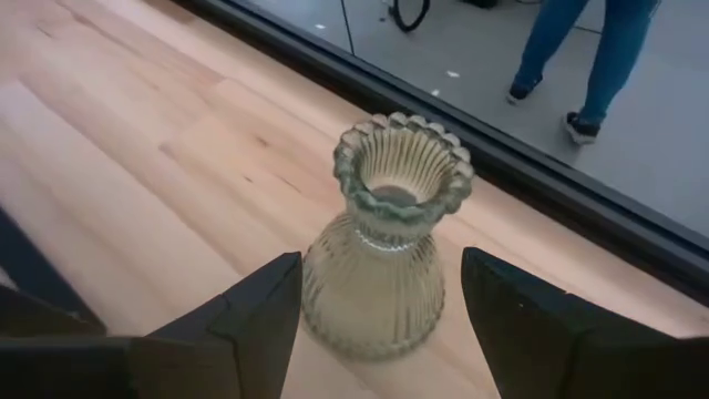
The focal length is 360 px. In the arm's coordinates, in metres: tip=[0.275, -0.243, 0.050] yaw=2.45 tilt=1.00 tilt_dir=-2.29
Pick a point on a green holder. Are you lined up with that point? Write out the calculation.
Green holder: at (382, 261)
Where the gripper would land if lowered vertically: (386, 262)
Gap right in the picture ≈ 0.002 m
Gap up in the picture ≈ 0.009 m
Picture right, in the arm's axes = (cos(yaw), sin(yaw)) = (cos(2.45), sin(2.45)) = (-0.770, 0.638)
Picture up, in the arm's axes = (-sin(yaw), cos(yaw)) = (-0.638, -0.770)
Move = gap right × picture right + gap up × picture up = 0.002 × (-0.770, 0.638) + 0.009 × (-0.638, -0.770) = (-0.007, -0.006) m
Target = tip + move = (0.275, -0.243) + (-0.007, -0.006) = (0.268, -0.249) m
Length of the move = √((-0.007)² + (-0.006)²) = 0.009 m
Lined up (within 0.02 m)? 0.009 < 0.02, so yes
